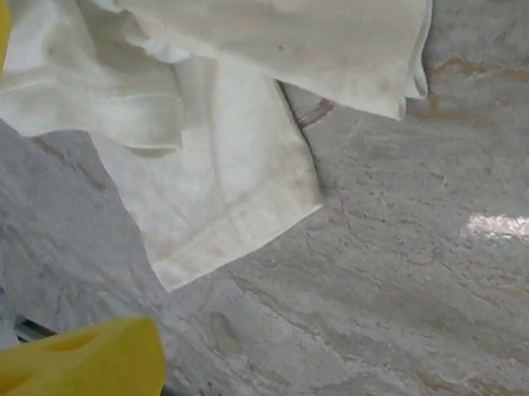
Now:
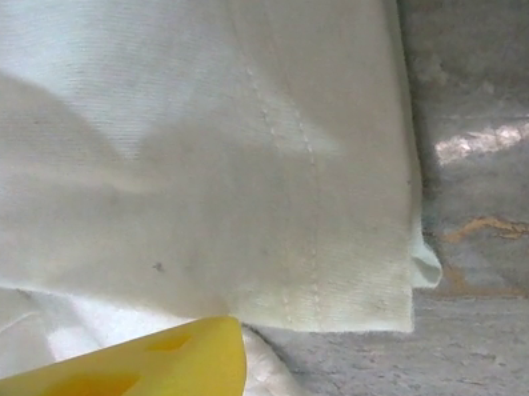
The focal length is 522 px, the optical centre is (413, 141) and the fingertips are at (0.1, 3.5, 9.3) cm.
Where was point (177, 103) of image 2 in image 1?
out of view
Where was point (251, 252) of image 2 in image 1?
[331, 46]
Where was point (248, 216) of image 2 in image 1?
[336, 30]
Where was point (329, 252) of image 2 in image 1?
[370, 50]
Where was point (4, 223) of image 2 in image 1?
[212, 8]
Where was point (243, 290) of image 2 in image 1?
[320, 66]
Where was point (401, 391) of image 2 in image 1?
[381, 209]
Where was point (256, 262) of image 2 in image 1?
[332, 51]
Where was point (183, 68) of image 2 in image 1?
out of view
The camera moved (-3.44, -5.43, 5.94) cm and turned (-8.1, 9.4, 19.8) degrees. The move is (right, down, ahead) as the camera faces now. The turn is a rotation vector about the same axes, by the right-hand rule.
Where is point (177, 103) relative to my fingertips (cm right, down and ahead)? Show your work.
In image 1: out of view, so can't triangulate
Depth by eye ≈ 8.4 cm
Right of the camera = (x - centre x) · depth / focal length = (177 - 413) · 8.4 / 522 = -3.8 cm
Down from the camera = (y - centre y) · depth / focal length = (103 - 141) · 8.4 / 522 = -0.6 cm
Offset = (right, down, depth) - fingertips = (-3.8, -0.6, 8.4) - (0.1, 3.5, 9.3) = (-3.9, -4.1, -0.9) cm
If I closed now, would that point be between the fingertips? no
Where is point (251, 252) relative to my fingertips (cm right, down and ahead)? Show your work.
In image 1: (331, 46)
Lens distortion: small
Corrected for the turn = (331, 46) rotated by (8.1, -9.4, -19.8) degrees = (194, 14)
Shift in y = 14 - 252 = -238 px
Pixels from centre = 14 - 141 = -127 px
Depth = (focal length · move down - pixels from centre · move ahead) / shift = (522 · (-5.43) - (-127) · 5.94) / (-238) = (-2834.46 - (-754.38)) / (-238) = -2080.08 / (-238) = 8.7 cm
Right of the camera = (x - centre x) · depth / focal length = (251 - 413) · 8.7 / 522 = -2.7 cm
Down from the camera = (y - centre y) · depth / focal length = (252 - 141) · 8.7 / 522 = 1.8 cm
Offset = (right, down, depth) - fingertips = (-2.7, 1.8, 8.7) - (0.1, 3.5, 9.3) = (-2.8, -1.7, -0.6) cm
If I closed now, would that point be between the fingertips? no
